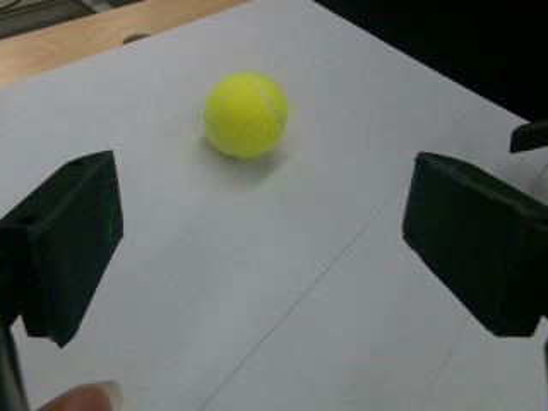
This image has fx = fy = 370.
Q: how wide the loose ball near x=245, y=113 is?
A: 0.064 metres
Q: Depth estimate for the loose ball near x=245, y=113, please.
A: 0.268 metres
